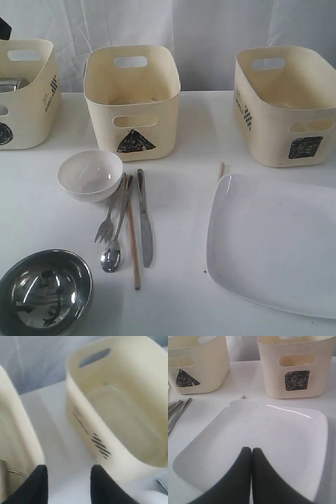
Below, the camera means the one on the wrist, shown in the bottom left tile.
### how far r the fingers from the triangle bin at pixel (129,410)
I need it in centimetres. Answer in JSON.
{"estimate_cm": 39.4}

